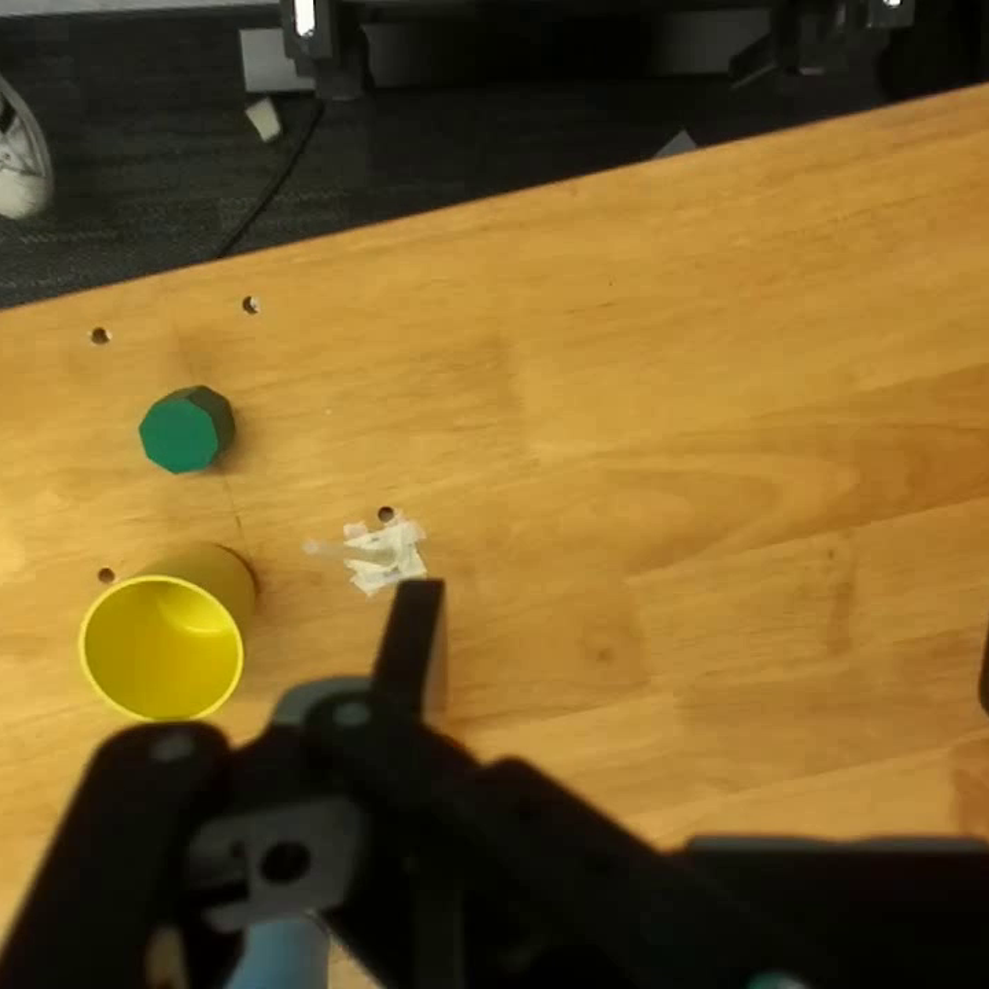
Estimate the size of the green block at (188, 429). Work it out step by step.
Actual size ≈ 4.6 cm
Edge pixels: (141, 441), (233, 418)
Size in the image = √((233 - 141)² + (441 - 418)²) = 95 px
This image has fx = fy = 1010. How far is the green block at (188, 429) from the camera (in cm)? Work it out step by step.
Distance from the camera = focal length · actual size / size in the image = 1010 · 4.6 / 95 = 48.9 cm
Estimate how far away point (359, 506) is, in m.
0.55
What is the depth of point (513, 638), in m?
0.58
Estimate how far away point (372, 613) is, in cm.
57.2
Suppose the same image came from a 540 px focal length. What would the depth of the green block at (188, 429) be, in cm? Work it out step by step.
Distance from the camera = focal length · actual size / size in the image = 540 · 4.6 / 95 = 26.1 cm
